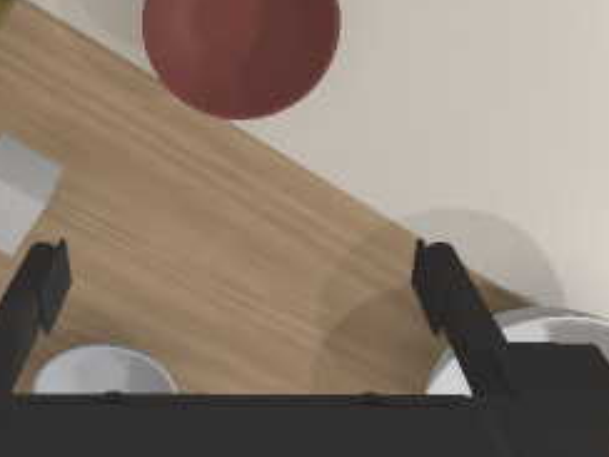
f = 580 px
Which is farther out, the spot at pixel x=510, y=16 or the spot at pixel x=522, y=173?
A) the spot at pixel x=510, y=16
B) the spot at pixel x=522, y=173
B
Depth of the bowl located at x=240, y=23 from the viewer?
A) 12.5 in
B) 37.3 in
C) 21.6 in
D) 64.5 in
A
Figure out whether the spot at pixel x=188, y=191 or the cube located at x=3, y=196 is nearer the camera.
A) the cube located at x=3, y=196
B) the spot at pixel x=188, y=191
A
